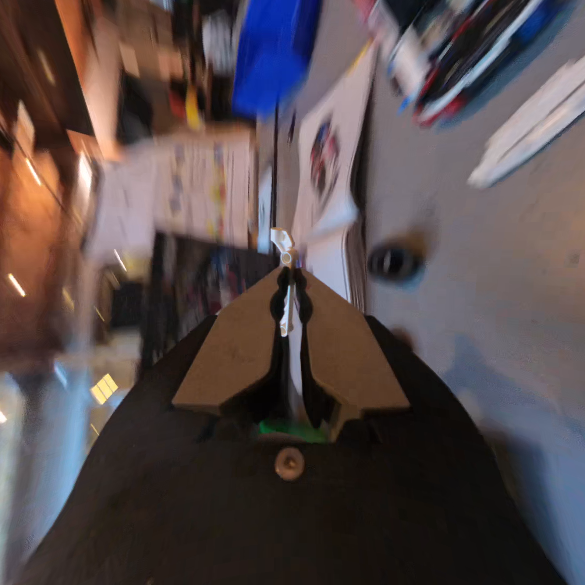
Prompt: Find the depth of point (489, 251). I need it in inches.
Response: Looks like 8.2 inches.

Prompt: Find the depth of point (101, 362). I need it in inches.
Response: Looks like 176.0 inches.

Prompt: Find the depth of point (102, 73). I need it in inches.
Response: Looks like 184.3 inches.

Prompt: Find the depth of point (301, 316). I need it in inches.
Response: Looks like 4.4 inches.

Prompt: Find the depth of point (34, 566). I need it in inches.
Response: Looks like 1.6 inches.

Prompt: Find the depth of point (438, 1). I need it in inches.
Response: Looks like 8.9 inches.

